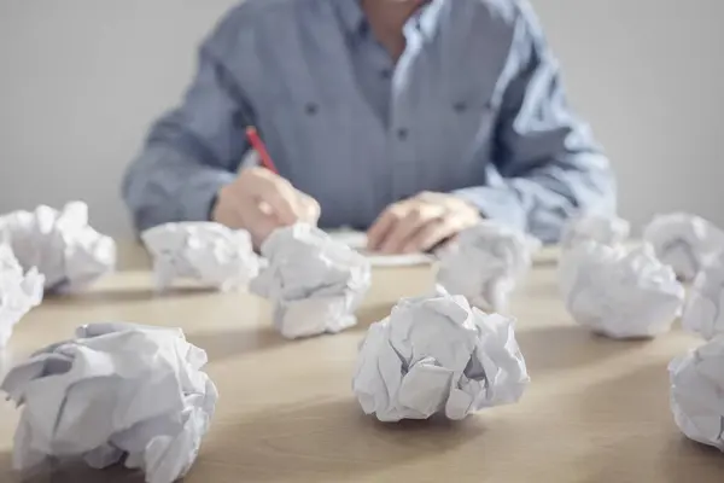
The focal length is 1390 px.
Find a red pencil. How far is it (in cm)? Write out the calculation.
Location: (261, 149)
Endpoints: (247, 127), (275, 173)
Apparent span = sqrt((275 - 247)^2 + (173 - 127)^2) = 54 px
True span: about 7.0 cm
Depth = focal length * true span / apparent span = 1390 * 7.0 / 54 = 180.2 cm
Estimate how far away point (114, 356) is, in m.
0.923
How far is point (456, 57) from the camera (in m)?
1.928
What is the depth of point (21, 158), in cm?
247.1
